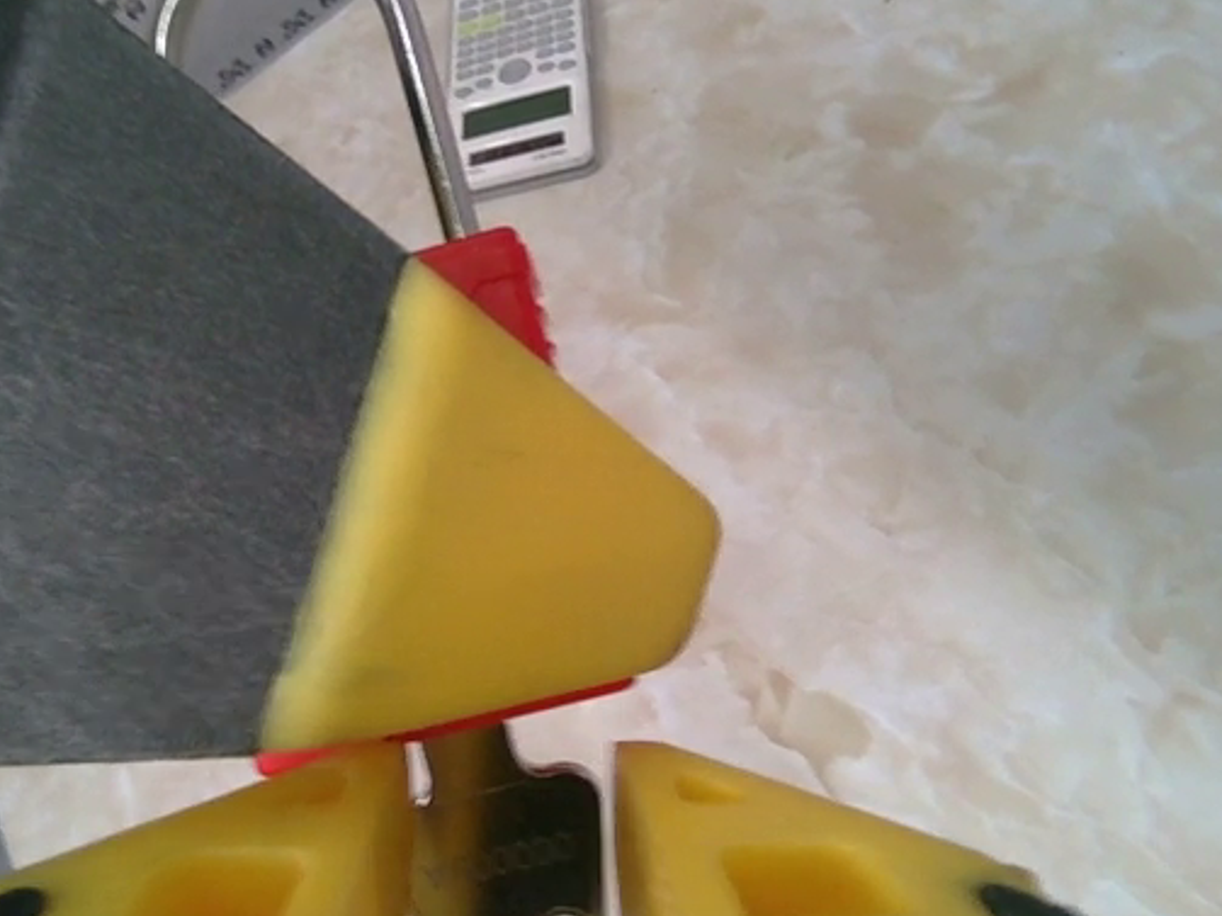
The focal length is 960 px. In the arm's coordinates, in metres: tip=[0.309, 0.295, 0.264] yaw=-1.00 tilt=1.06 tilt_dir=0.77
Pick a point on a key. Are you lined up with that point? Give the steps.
Key: at (504, 844)
Going straight down, the gripper lands at: (512, 789)
Error right in the picture ≈ -0.002 m
Error up in the picture ≈ -0.005 m
Picture right, in the arm's axes = (cos(yaw), sin(yaw)) = (cos(-1.00), sin(-1.00)) = (0.540, -0.841)
Picture up, in the arm's axes = (-sin(yaw), cos(yaw)) = (0.841, 0.540)
Move = error right * picture right + error up * picture up = -0.002 * (0.540, -0.841) + (-0.005) * (0.841, 0.540) = (-0.005, -0.001) m
Target = tip + move = (0.309, 0.295) + (-0.005, -0.001) = (0.304, 0.294) m
Length of the move = sqrt((-0.005)^2 + (-0.001)^2) = 0.005 m
Lined up (within 0.02 m)? 0.005 < 0.02, so yes
